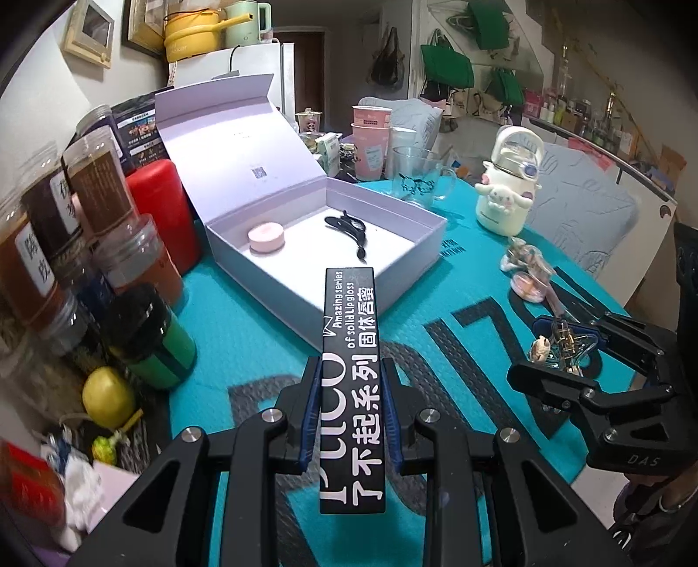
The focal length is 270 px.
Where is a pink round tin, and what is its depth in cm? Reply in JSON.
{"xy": [266, 236], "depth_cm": 34.0}
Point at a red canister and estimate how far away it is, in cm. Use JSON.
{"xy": [162, 205], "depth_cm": 25.1}
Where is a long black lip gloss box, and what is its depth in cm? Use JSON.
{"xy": [351, 349], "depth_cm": 11.3}
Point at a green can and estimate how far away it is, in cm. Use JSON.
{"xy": [153, 340], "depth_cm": 17.0}
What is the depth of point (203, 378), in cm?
21.3
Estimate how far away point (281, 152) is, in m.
0.380
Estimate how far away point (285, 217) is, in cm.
39.5
